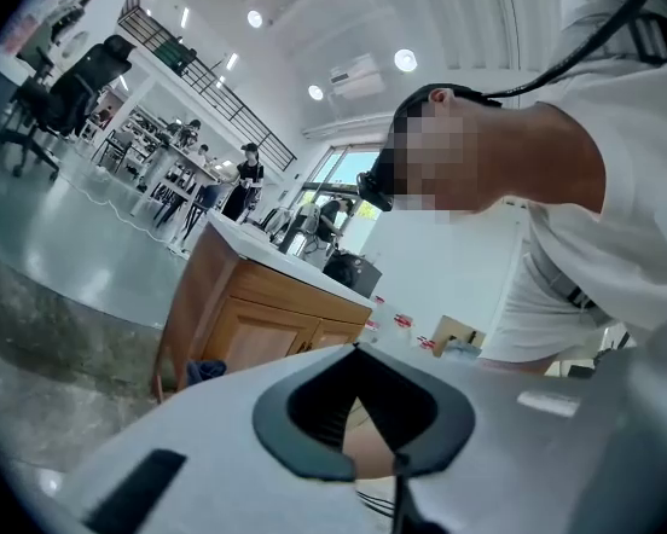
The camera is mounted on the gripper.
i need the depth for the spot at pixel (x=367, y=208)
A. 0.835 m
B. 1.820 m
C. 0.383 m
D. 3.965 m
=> D
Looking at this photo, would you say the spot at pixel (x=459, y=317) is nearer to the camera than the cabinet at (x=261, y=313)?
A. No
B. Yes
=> A
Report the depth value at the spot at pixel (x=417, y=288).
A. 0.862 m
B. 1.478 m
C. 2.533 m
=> C
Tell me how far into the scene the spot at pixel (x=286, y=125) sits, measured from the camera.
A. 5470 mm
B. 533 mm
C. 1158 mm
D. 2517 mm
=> A
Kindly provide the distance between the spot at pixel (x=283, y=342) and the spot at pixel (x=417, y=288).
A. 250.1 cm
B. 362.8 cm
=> A
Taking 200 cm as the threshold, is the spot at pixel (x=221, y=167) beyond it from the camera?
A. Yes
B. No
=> A
